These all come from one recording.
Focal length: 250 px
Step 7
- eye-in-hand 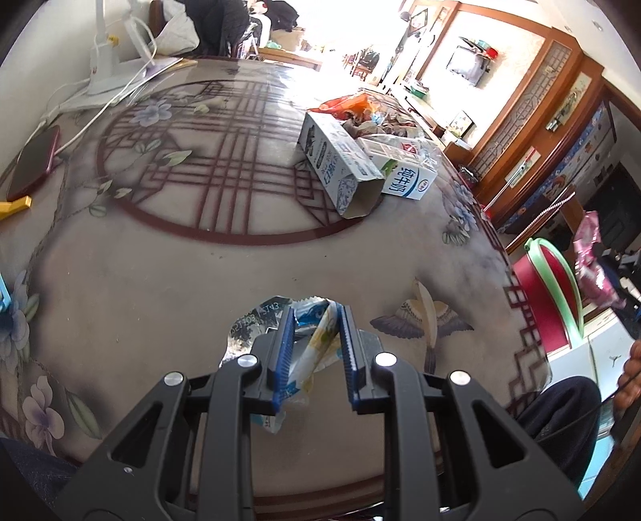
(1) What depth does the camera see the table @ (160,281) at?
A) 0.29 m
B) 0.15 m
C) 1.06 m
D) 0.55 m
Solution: B) 0.15 m
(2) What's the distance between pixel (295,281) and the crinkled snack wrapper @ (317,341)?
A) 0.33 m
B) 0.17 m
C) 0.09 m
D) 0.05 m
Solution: C) 0.09 m
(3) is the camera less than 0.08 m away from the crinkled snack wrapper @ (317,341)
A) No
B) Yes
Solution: A) No
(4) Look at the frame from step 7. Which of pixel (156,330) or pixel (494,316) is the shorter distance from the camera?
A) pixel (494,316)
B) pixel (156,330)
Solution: B) pixel (156,330)
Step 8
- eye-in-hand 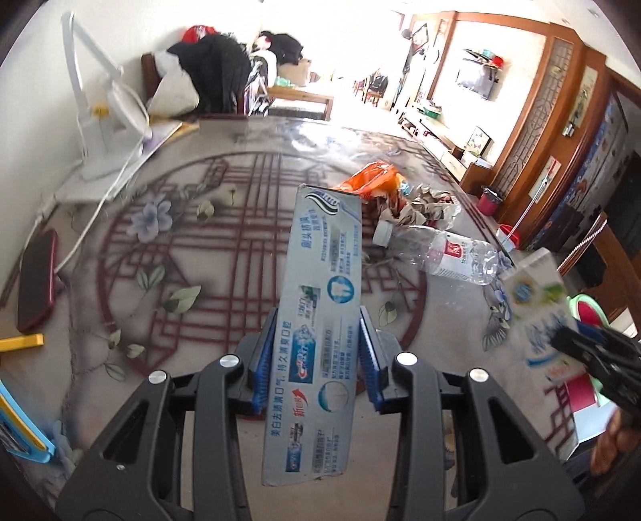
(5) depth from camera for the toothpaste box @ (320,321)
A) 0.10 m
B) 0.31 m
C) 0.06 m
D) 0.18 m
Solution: A) 0.10 m
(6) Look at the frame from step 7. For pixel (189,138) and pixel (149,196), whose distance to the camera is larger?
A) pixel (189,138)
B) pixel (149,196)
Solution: A) pixel (189,138)
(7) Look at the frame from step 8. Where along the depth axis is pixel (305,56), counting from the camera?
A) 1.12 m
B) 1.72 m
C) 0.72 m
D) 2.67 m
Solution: D) 2.67 m
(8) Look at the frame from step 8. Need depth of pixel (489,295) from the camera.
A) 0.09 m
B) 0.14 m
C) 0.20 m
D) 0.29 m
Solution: D) 0.29 m
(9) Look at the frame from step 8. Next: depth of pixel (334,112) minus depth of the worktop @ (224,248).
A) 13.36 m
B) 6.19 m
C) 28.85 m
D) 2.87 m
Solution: D) 2.87 m
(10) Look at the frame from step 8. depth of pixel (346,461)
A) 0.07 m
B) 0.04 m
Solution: A) 0.07 m
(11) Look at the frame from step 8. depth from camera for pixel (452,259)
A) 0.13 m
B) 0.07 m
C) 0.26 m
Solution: C) 0.26 m
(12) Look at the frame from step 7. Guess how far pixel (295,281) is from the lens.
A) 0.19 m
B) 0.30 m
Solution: A) 0.19 m
